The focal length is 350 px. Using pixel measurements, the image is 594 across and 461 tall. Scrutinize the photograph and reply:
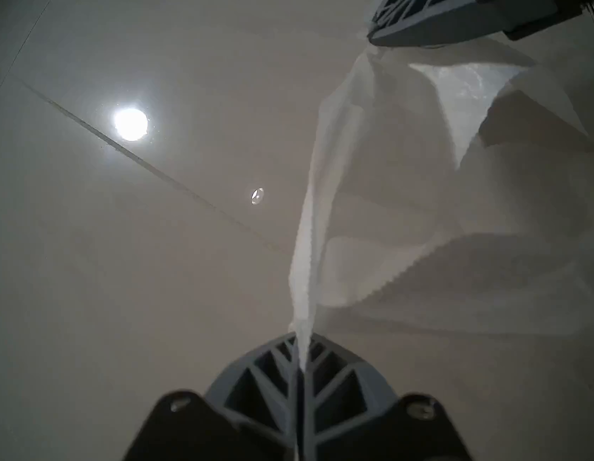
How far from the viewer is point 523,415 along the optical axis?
0.150 metres

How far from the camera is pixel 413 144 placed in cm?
18.0

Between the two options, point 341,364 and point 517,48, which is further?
point 517,48

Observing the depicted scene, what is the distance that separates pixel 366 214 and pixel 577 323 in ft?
0.393

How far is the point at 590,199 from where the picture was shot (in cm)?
15.6

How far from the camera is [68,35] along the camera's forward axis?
34.4 cm

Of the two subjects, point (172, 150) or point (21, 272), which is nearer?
point (172, 150)

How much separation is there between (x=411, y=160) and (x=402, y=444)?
149 millimetres

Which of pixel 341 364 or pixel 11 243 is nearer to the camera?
pixel 341 364

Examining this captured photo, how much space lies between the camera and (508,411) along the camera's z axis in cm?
15.3

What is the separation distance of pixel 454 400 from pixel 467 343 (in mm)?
30

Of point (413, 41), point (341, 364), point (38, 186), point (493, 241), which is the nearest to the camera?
point (341, 364)

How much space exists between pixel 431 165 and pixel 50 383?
34.0 cm

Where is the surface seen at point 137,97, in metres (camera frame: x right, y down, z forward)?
(-0.134, -0.112, 0.279)

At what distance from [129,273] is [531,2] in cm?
27.7

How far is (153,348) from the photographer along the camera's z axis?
0.231 m

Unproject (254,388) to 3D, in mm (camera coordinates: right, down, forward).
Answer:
(-12, 44, 92)

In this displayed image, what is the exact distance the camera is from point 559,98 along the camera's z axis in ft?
0.552

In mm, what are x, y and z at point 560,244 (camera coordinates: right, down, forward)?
(133, 6, 158)

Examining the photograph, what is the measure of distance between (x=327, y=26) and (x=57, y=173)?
271 mm

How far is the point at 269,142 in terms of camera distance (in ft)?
0.740

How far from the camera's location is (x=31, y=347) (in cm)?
27.9

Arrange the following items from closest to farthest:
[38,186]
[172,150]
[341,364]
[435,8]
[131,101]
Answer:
1. [341,364]
2. [435,8]
3. [172,150]
4. [131,101]
5. [38,186]
